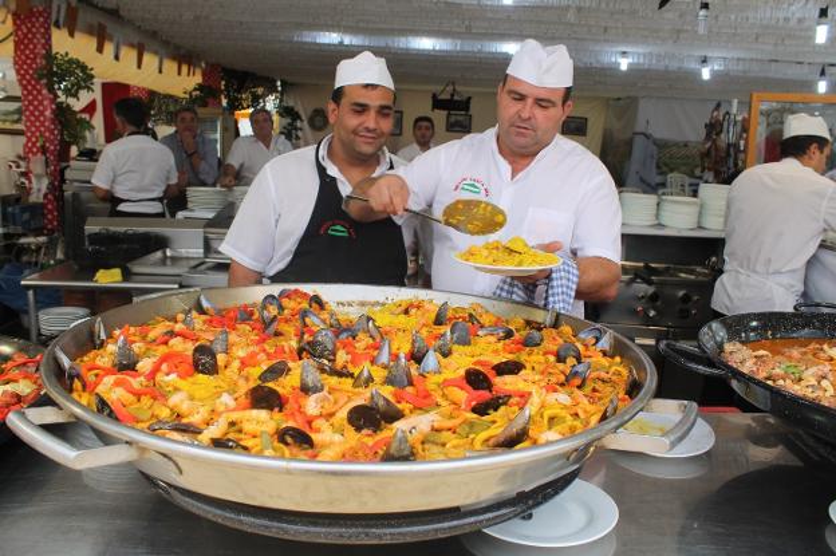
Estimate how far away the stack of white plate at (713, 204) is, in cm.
576.2
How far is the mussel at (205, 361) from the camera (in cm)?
164.7
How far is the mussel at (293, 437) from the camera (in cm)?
124.0
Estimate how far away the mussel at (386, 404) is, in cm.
137.3
